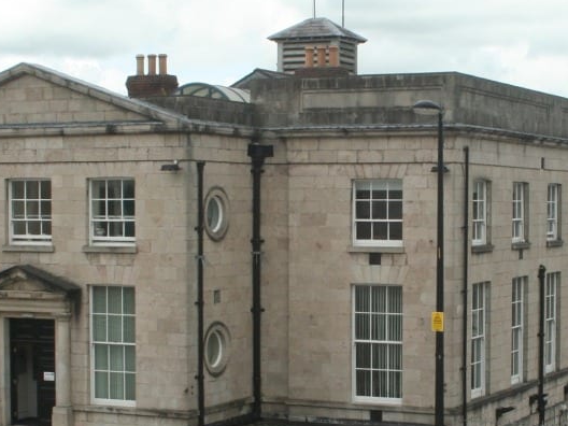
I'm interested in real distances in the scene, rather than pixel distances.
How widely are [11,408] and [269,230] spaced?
706cm

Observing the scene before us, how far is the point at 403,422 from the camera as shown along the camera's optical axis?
28883mm

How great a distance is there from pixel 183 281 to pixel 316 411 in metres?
4.70

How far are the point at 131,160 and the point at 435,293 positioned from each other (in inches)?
278

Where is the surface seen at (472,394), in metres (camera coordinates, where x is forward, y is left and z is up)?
(30.00, -4.34, -4.16)

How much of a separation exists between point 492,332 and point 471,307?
147 centimetres

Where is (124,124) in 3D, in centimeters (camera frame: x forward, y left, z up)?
(2796, 333, 185)

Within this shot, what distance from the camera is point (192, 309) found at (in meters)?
27.8

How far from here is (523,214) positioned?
32.9 meters

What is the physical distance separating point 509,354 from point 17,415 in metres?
11.8

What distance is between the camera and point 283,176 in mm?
30057

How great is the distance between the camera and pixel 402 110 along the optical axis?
2883 centimetres

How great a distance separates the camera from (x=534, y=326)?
33.7 metres

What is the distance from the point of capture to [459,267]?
28936mm

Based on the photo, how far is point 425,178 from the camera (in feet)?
94.0

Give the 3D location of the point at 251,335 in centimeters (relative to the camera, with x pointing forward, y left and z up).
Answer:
(2998, 74, -277)

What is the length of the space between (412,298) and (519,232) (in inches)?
212

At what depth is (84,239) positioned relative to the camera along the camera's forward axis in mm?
28630
